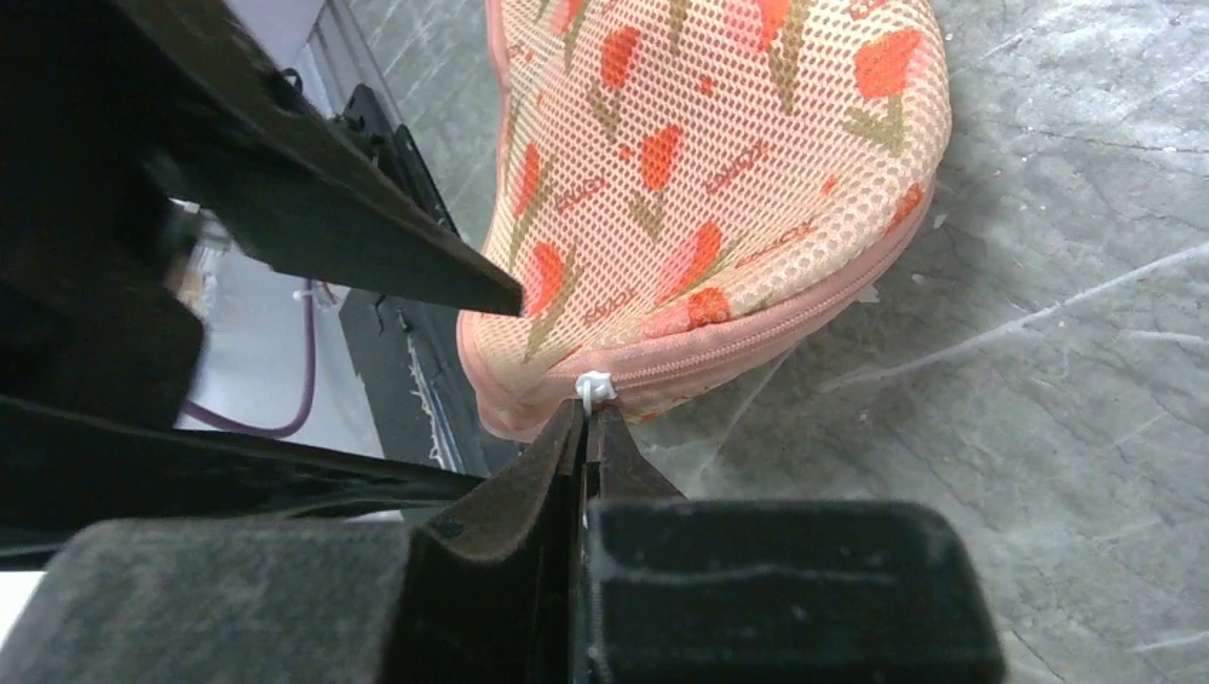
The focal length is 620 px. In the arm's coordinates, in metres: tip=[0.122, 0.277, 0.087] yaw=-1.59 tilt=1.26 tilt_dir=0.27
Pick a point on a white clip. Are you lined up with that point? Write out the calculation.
White clip: pixel (593, 385)
Spot straight below the gripper: (761, 444)
Error right in the image ≈ 0.008 m (measured in the arm's xy plane; from this camera angle, the point appears left of the landing spot)
Error up in the image ≈ 0.006 m
Image right, in the arm's axes = (cos(yaw), sin(yaw)) = (cos(-1.59), sin(-1.59)) = (-0.019, -1.000)
Image up, in the arm's axes = (-sin(yaw), cos(yaw)) = (1.000, -0.019)
Move = error right * image right + error up * image up = 0.008 * (-0.019, -1.000) + 0.006 * (1.000, -0.019) = (0.006, -0.008) m
Goal = tip + move = (0.122, 0.277) + (0.006, -0.008) = (0.128, 0.269) m
Length of the move = sqrt(0.006^2 + (-0.008)^2) = 0.010 m
Lined up (within 0.02 m)? 0.010 < 0.02, so yes
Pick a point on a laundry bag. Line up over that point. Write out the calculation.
Laundry bag: pixel (723, 128)
Spot straight below the gripper: (761, 444)
Error right in the image ≈ 0.020 m (measured in the arm's xy plane; from this camera angle, the point appears left of the landing spot)
Error up in the image ≈ 0.088 m
Image right, in the arm's axes = (cos(yaw), sin(yaw)) = (cos(-1.59), sin(-1.59)) = (-0.019, -1.000)
Image up, in the arm's axes = (-sin(yaw), cos(yaw)) = (1.000, -0.019)
Move = error right * image right + error up * image up = 0.020 * (-0.019, -1.000) + 0.088 * (1.000, -0.019) = (0.088, -0.022) m
Goal = tip + move = (0.122, 0.277) + (0.088, -0.022) = (0.210, 0.255) m
Length of the move = sqrt(0.088^2 + (-0.022)^2) = 0.091 m
Lined up already (within 0.02 m)? 0.091 >= 0.02, so no
